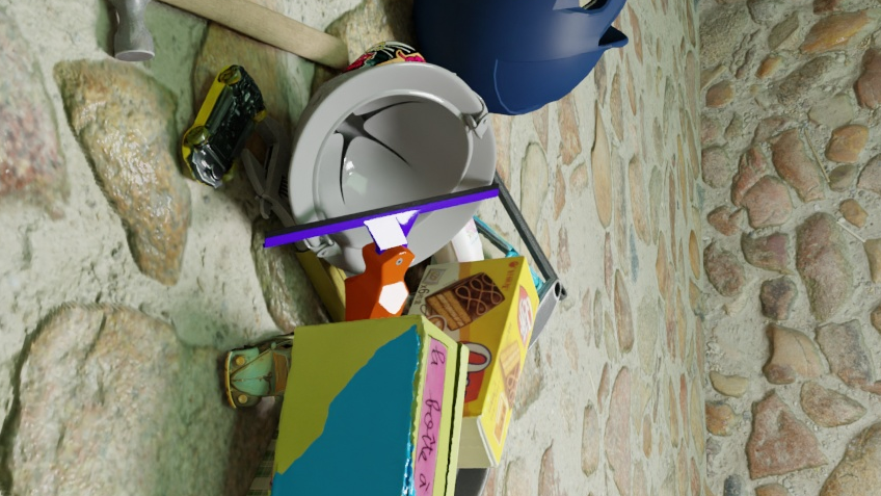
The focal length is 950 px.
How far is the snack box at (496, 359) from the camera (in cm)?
89.8
